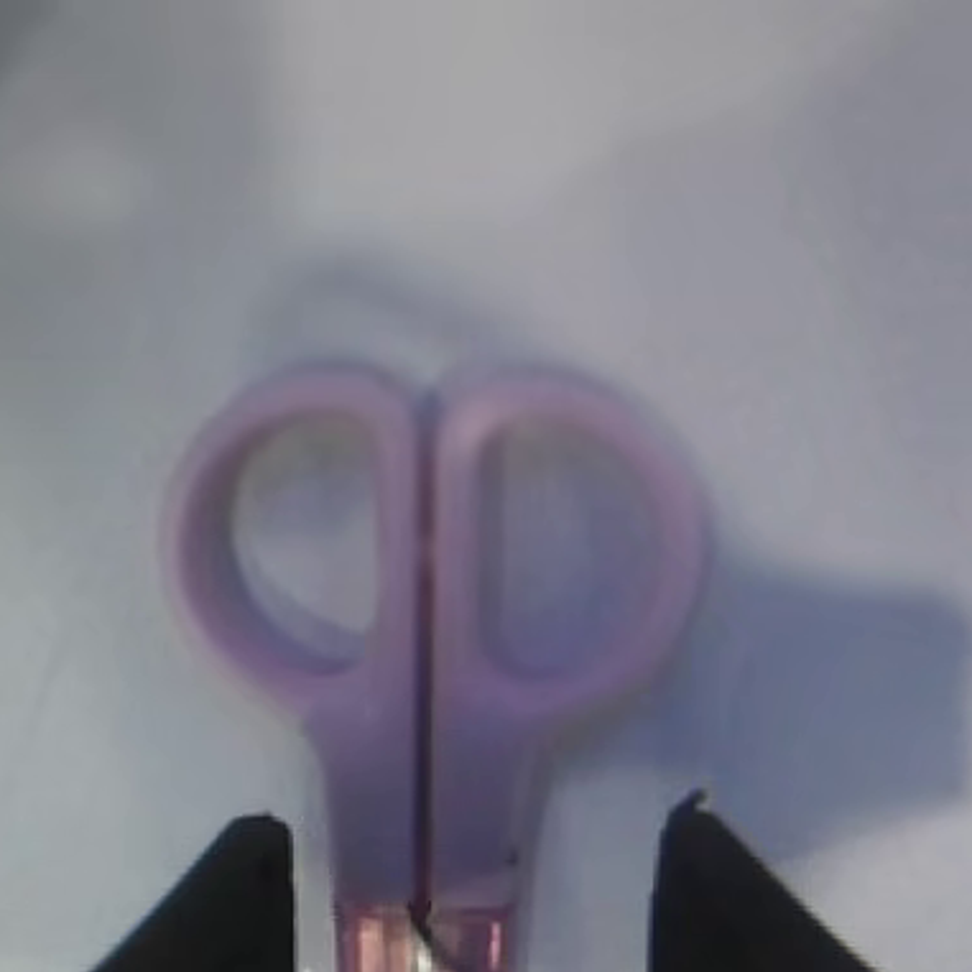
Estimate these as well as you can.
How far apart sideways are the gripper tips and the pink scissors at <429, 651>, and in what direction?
From here, 0.4 cm left.
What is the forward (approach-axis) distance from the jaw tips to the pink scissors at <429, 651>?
1.7 cm forward.
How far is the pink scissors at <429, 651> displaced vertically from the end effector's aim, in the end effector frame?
1.9 cm up in the wrist view.
